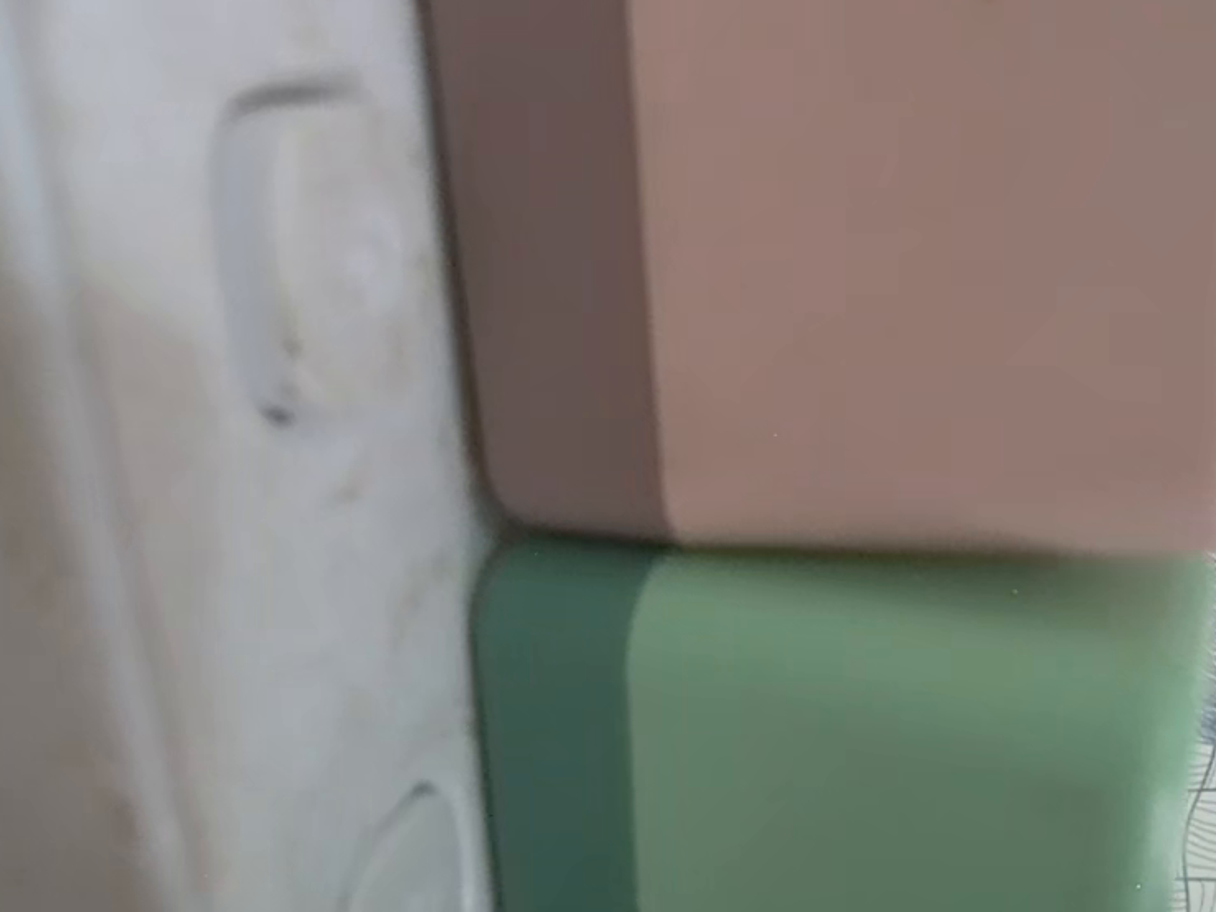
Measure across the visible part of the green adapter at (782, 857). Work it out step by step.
Physical size ≈ 4.5 cm
Edges: (488, 820), (1172, 907)
Apparent size = √((1172 - 488)² + (907 - 820)²) = 690 px
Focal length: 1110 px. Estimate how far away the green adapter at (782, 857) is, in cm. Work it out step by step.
Distance = focal length · physical size / apparent size = 1110 · 4.5 / 690 = 7.2 cm
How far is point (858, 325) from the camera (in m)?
0.061
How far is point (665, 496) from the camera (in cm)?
6.9
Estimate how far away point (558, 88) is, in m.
0.062
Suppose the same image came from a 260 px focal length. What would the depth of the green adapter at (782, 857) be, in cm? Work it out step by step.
Distance = focal length · physical size / apparent size = 260 · 4.5 / 690 = 1.7 cm
